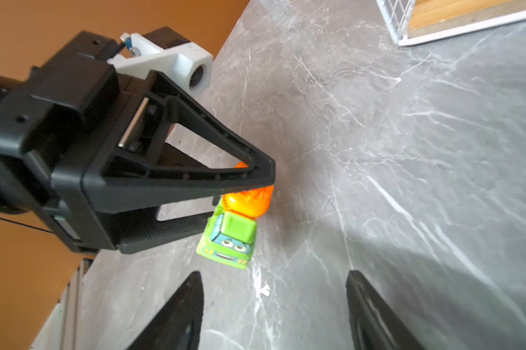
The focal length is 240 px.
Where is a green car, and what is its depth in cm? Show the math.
Pixel: (227, 241)
Opposite edges: (206, 226), (254, 247)
Apparent span = sqrt((254 - 206)^2 + (247 - 226)^2) = 52 px
Real span: about 2.8 cm
Distance = focal length * real span / apparent span = 240 * 2.8 / 52 = 12.9 cm
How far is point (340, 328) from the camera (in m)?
0.111
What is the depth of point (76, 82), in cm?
9.3
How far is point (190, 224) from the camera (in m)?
0.134
